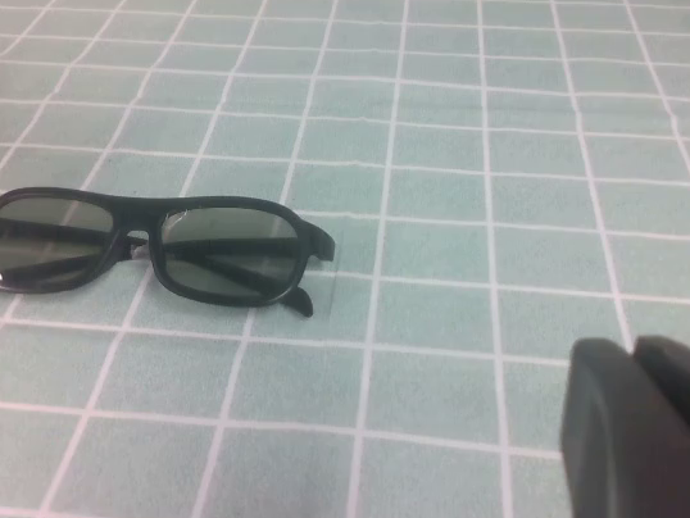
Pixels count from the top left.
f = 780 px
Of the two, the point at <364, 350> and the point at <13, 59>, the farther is the point at <13, 59>.
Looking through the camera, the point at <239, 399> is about 285 mm away.
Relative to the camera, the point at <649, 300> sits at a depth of 323 mm.
